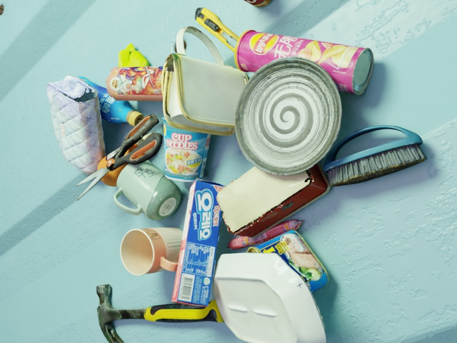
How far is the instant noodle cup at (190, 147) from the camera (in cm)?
91.5
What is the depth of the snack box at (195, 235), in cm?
85.6
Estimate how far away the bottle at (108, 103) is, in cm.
107.6
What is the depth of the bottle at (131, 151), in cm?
102.6
